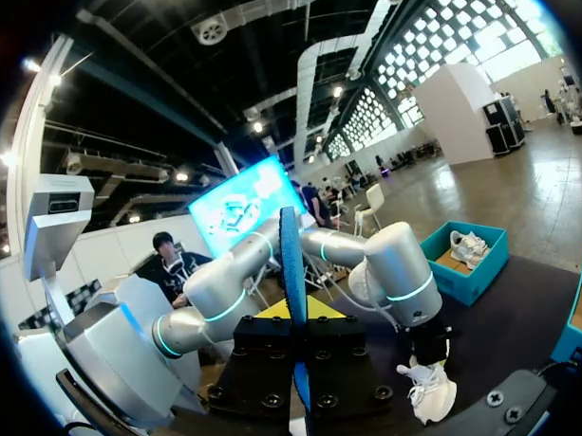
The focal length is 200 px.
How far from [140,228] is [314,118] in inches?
279.95

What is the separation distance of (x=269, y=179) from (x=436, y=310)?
5.696 feet

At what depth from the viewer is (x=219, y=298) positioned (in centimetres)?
36.6

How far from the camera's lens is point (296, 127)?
23.674ft

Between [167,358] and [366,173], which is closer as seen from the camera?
[167,358]

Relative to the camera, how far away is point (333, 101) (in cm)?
685.6

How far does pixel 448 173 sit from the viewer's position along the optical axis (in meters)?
4.06

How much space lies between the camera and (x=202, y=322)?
0.37 m

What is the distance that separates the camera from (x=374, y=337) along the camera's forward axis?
1.989ft

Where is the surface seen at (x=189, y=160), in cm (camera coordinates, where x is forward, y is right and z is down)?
(620.3, -359.1, -203.1)

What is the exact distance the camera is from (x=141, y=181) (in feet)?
16.03

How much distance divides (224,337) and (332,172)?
742.6 centimetres

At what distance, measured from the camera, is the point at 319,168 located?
24.345 feet

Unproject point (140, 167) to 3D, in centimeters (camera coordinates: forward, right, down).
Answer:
(444.1, -434.3, -148.6)

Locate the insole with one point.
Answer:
(290, 265)

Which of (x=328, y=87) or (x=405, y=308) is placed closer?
(x=405, y=308)

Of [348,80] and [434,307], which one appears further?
[348,80]

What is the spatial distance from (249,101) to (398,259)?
20.707 feet
